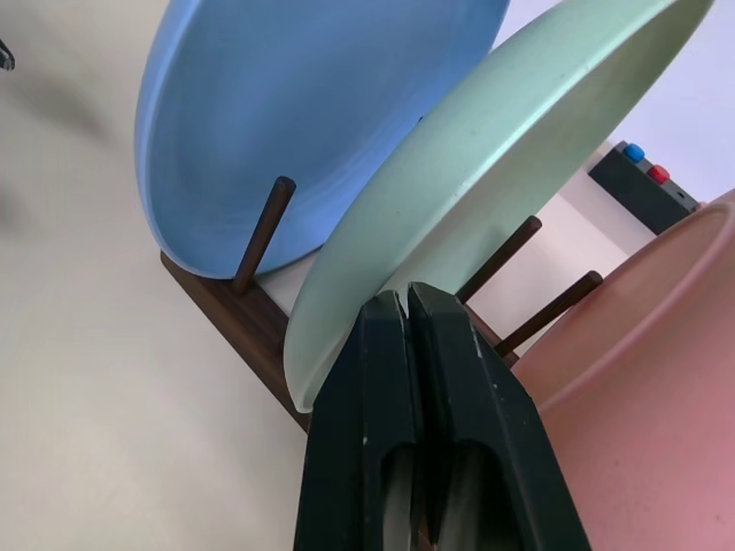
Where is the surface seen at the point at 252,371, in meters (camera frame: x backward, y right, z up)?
(-0.237, -0.057, -0.051)

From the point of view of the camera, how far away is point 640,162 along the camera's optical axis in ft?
1.63

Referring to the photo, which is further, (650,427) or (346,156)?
(346,156)

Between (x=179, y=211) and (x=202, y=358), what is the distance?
9.6 centimetres

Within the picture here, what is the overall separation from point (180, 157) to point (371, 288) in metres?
0.10

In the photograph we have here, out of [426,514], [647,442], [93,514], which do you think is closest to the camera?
[426,514]

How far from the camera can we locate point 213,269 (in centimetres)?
19.6

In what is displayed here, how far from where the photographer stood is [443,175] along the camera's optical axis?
0.271ft

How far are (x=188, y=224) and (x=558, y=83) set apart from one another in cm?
13.8

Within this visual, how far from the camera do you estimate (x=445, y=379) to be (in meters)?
0.06

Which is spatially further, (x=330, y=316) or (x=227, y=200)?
(x=227, y=200)

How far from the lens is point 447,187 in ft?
0.27

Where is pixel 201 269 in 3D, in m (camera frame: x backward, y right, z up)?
(-0.188, -0.066, 0.002)

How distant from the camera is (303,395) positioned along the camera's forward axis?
11.3 cm

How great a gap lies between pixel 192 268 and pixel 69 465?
0.10 metres

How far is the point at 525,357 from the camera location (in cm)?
19.0

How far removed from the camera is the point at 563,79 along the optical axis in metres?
0.08

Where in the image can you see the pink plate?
[643, 379]
